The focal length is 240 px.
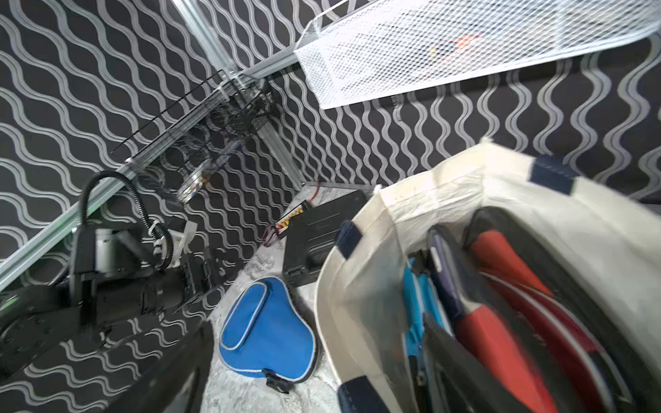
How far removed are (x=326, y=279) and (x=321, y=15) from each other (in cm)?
45.7

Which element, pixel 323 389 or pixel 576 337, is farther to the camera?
pixel 323 389

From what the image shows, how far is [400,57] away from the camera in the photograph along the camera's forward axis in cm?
32.6

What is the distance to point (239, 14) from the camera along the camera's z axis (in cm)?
55.9

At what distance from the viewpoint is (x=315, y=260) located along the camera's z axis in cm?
57.8

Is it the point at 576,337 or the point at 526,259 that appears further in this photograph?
the point at 526,259

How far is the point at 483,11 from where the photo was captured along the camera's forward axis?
0.835 feet

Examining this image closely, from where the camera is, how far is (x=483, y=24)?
0.262 meters

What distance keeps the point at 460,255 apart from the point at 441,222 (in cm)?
7.1

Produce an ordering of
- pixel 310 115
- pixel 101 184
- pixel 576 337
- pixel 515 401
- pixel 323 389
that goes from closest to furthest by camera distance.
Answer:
pixel 515 401 → pixel 576 337 → pixel 323 389 → pixel 101 184 → pixel 310 115

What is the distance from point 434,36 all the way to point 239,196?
2.169 feet

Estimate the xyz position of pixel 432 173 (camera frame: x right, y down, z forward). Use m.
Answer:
(0.127, -0.039, 0.302)

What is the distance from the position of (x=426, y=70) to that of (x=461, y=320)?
0.962 ft

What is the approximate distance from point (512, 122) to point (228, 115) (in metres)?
0.669

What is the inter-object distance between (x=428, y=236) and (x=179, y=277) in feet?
1.299

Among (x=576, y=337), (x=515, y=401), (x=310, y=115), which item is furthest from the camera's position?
(x=310, y=115)

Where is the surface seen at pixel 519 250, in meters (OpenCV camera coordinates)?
(0.210, 0.045, 0.273)

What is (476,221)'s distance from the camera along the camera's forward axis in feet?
1.101

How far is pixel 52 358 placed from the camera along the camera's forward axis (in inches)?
18.70

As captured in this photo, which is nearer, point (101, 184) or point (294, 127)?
point (101, 184)

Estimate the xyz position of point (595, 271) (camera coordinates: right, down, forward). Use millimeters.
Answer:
(236, 54, 221)

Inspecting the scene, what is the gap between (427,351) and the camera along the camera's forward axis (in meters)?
0.099

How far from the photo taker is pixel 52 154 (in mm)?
440
